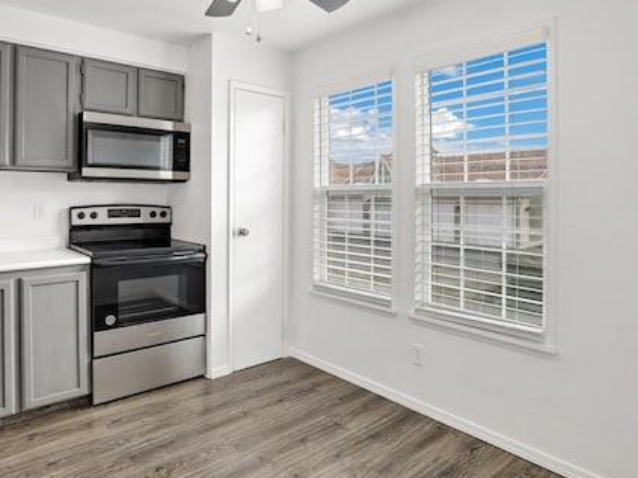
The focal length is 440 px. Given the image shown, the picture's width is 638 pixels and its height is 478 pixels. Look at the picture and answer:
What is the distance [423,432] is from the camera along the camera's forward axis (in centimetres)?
264

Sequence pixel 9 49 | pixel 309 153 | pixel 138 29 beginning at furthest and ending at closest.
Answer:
pixel 309 153 > pixel 138 29 > pixel 9 49

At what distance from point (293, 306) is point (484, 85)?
214cm

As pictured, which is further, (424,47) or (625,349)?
(424,47)

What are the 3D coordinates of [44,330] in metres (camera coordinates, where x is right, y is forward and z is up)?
(-1.60, 2.43, -0.54)

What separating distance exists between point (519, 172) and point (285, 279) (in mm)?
1906

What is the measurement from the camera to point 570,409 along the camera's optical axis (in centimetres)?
230

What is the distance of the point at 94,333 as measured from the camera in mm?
2630

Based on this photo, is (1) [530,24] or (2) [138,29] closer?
(1) [530,24]

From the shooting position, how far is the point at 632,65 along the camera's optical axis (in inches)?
79.1

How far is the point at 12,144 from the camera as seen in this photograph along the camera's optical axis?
8.07 ft

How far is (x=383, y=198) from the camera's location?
3.01 metres

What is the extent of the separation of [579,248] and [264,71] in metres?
2.36

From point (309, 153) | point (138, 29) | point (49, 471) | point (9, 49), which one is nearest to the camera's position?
point (49, 471)

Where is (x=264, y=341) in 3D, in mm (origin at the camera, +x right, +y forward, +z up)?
(-444, 3511, -796)

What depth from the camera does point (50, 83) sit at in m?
2.58

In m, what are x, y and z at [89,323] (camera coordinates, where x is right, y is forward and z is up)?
(-1.42, 2.61, -0.52)

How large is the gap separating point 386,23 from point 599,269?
1.85 meters

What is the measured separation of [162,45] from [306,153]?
136 centimetres

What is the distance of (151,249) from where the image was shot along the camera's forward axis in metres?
2.90

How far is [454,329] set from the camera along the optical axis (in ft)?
8.75

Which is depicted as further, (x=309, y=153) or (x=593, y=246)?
(x=309, y=153)

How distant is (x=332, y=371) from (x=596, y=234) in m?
1.95
